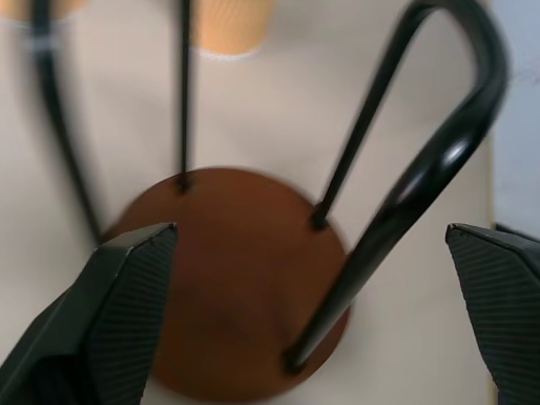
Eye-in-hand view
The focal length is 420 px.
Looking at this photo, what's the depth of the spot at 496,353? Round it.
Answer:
0.08 m
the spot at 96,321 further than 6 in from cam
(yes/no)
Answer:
no
